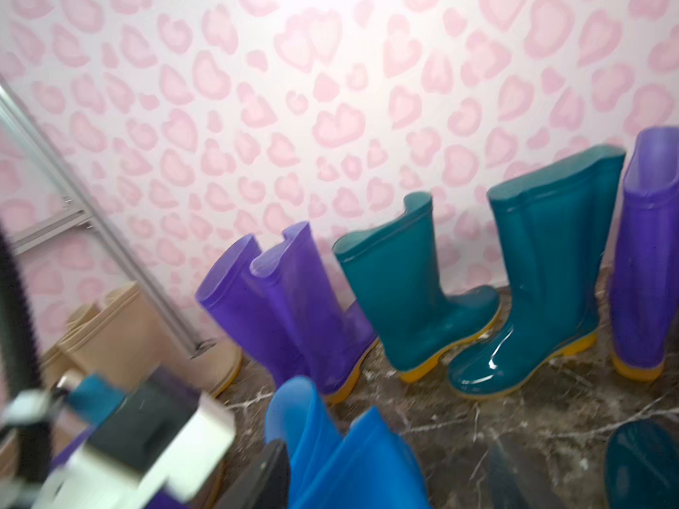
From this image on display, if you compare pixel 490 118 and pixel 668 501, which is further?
pixel 490 118

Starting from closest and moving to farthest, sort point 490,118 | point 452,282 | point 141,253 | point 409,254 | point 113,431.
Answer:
point 113,431
point 409,254
point 490,118
point 452,282
point 141,253

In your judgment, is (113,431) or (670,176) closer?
(113,431)

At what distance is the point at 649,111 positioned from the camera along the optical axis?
47.0 centimetres

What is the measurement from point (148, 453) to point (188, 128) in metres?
0.662

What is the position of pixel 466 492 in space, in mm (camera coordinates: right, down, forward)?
(157, 273, 373)

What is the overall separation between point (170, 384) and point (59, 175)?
32.53 inches

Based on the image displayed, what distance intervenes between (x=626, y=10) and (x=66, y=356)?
0.932 metres

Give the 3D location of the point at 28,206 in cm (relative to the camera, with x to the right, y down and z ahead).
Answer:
(-59.7, -8.5, 73.7)

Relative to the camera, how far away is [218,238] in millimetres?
799

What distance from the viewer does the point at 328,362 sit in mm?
544

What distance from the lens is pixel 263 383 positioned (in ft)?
2.282

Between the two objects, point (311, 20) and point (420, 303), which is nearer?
point (420, 303)

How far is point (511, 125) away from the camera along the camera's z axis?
1.756 feet

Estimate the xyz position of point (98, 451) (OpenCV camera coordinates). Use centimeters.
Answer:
(-8.9, 6.9, 13.4)

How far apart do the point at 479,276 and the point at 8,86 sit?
99.5cm

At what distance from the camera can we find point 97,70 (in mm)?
683

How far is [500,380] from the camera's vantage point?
1.430 feet

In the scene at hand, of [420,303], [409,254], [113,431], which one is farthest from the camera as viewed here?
[420,303]

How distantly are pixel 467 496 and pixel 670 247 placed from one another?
1.124ft

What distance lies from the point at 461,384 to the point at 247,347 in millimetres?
323

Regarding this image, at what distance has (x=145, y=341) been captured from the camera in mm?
612

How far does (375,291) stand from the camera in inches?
17.61
